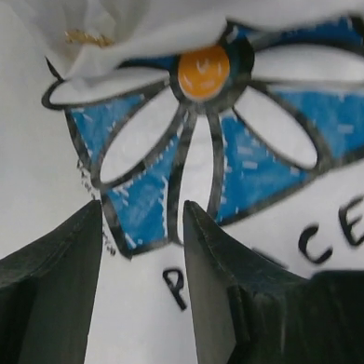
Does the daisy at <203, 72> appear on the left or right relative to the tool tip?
right
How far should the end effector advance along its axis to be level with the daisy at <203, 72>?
approximately 13.0 centimeters
